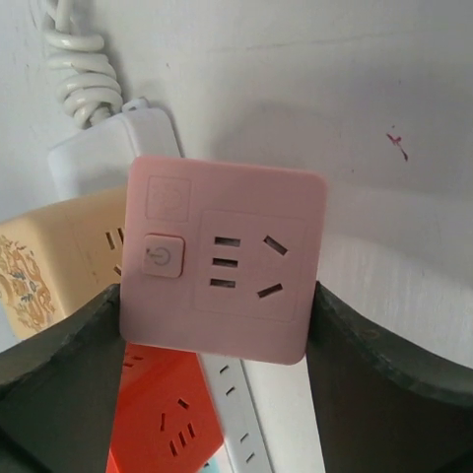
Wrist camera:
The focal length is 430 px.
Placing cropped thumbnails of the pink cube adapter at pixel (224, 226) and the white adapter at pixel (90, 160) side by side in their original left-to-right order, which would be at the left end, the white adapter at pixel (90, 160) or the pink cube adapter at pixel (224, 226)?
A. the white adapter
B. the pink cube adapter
A. the white adapter
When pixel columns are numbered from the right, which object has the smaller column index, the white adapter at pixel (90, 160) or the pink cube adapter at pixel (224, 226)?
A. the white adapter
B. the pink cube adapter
B. the pink cube adapter
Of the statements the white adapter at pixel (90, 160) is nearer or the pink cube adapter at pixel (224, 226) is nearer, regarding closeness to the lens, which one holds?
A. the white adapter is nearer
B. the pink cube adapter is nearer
B. the pink cube adapter is nearer
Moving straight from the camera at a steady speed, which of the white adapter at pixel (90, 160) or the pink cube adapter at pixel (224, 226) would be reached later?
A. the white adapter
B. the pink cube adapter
A. the white adapter
